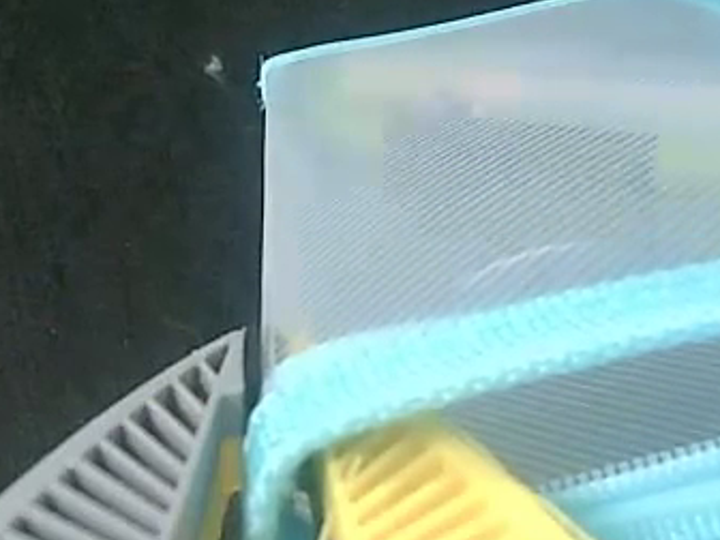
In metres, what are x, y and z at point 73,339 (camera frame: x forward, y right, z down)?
(0.245, -0.071, 0.017)

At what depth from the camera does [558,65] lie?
20.7 cm

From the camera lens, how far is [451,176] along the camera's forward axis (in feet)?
0.661

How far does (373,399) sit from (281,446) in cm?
1.1

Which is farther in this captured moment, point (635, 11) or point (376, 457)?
point (635, 11)

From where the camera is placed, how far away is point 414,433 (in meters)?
0.109

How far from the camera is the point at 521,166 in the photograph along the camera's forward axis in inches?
7.92

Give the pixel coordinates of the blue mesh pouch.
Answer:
[596,217]

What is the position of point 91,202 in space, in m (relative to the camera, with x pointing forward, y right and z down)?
(0.233, -0.064, -0.016)

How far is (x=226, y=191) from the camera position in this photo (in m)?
0.234

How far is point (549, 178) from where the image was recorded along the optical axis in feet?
0.654

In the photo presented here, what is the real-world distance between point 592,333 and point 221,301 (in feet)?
0.487

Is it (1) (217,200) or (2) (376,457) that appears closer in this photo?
(2) (376,457)

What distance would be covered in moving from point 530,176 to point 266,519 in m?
0.110

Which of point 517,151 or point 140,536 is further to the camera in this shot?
point 517,151

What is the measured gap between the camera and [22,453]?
255 mm

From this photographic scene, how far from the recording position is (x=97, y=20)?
8.65 inches

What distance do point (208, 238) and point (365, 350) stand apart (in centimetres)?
13.3
